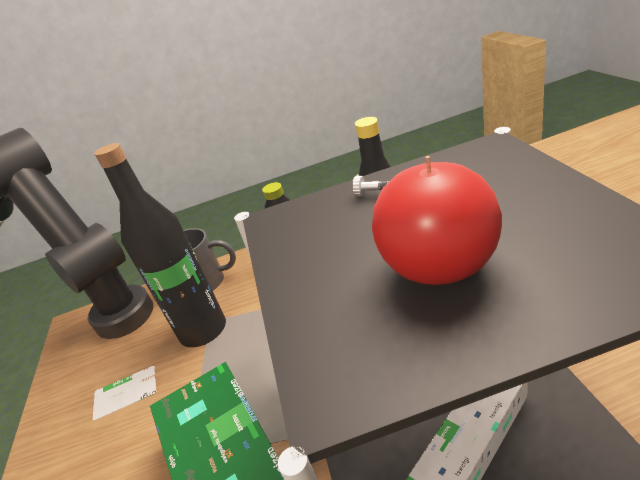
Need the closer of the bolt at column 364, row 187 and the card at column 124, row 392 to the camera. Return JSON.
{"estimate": "bolt"}

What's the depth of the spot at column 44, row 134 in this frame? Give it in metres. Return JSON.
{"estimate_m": 2.61}

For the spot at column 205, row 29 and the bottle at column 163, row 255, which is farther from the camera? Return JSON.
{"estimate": "spot at column 205, row 29"}

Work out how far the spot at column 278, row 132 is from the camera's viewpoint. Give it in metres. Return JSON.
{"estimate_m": 2.99}

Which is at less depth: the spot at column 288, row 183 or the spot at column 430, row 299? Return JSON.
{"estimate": "spot at column 430, row 299"}

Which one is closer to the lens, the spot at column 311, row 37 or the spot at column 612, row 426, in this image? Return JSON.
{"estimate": "spot at column 612, row 426"}

